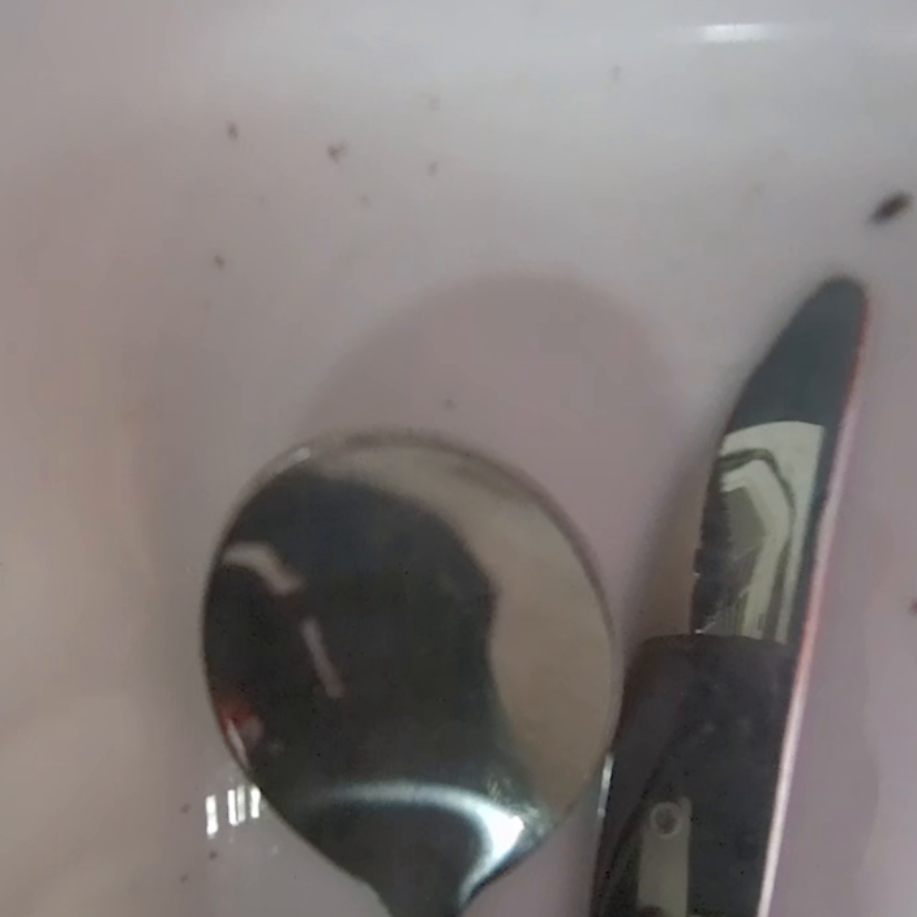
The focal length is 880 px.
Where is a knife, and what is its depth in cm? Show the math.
Location: (711, 698)
Opposite edges: (607, 778), (783, 808)
Size in the image = √((783 - 607)² + (808 - 778)²) = 179 px
True size ≈ 1.6 cm
Depth = focal length × true size / size in the image = 880 × 1.6 / 179 = 7.9 cm
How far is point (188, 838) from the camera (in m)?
0.088
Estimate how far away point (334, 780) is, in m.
0.077
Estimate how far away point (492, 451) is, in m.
0.075
